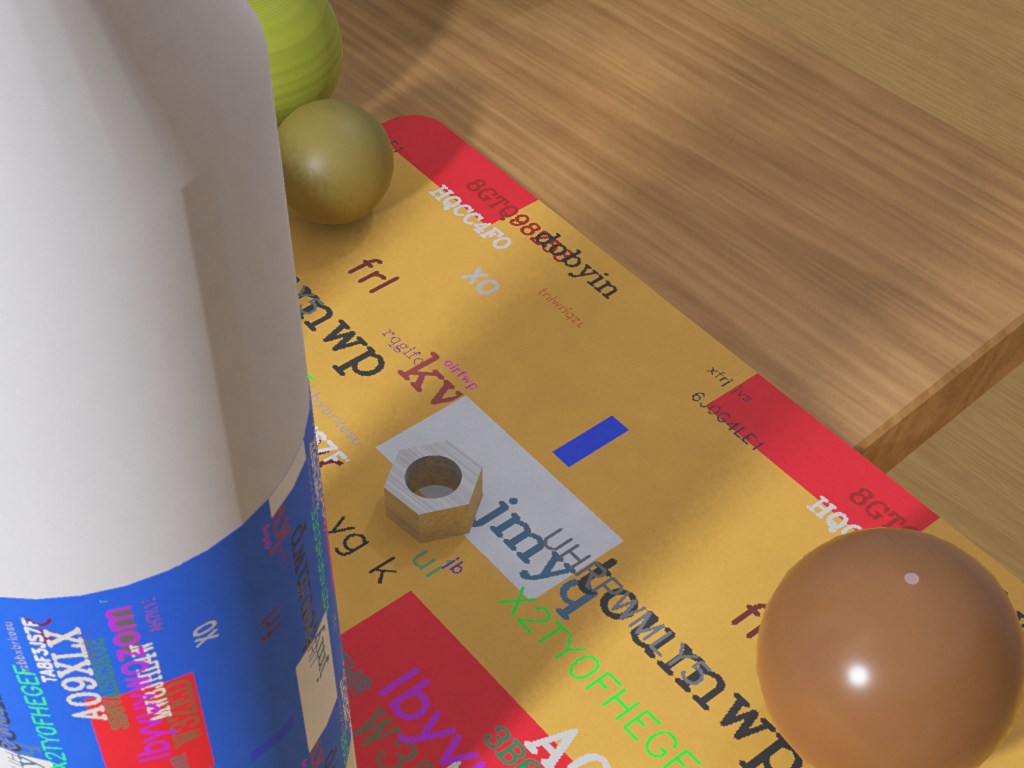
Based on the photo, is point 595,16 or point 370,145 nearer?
point 370,145

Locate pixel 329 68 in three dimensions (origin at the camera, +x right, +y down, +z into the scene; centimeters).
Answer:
(-6.5, -11.2, 60.6)

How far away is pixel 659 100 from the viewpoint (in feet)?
2.132

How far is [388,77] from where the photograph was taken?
660 millimetres

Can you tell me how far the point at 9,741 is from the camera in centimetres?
33.1

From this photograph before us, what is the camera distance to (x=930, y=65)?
7.359ft

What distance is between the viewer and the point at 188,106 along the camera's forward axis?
25.0 centimetres

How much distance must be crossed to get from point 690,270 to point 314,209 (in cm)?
12.9

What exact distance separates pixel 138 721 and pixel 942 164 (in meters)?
0.403

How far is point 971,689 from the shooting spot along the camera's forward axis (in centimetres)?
40.0

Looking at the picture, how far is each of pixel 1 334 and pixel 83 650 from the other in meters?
0.079

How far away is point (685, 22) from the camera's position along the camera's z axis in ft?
2.250

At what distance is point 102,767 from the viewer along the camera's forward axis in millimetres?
333

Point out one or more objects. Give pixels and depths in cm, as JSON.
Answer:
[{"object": "nut", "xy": [429, 472], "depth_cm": 51.0}]

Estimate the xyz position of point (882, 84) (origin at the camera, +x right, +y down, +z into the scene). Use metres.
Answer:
(0.481, -0.389, 2.214)

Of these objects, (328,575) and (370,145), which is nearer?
(328,575)

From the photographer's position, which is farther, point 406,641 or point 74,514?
point 406,641

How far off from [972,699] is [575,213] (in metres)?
0.259
